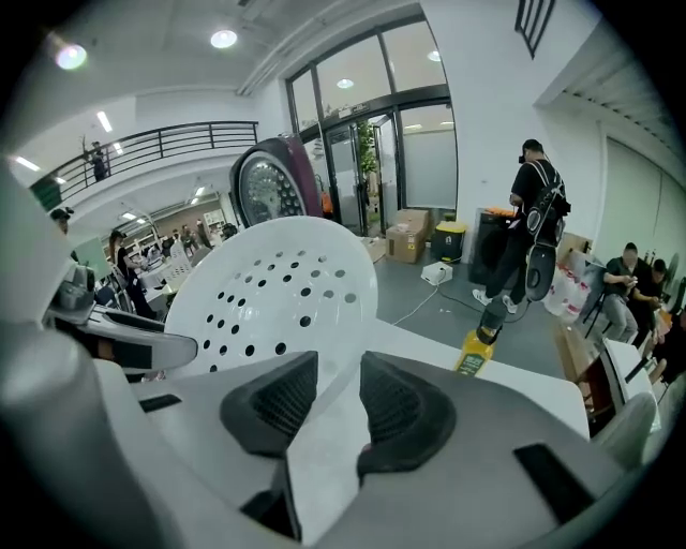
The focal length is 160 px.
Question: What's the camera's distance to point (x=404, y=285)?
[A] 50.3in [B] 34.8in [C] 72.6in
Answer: C

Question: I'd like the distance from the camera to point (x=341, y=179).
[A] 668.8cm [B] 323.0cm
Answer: B

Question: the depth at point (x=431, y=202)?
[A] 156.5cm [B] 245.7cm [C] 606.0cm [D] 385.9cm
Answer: B

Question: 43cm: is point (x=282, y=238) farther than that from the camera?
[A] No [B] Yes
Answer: A

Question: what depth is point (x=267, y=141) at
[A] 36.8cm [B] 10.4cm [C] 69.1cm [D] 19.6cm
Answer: D

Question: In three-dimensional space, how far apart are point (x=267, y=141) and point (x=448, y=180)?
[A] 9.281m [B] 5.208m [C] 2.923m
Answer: C

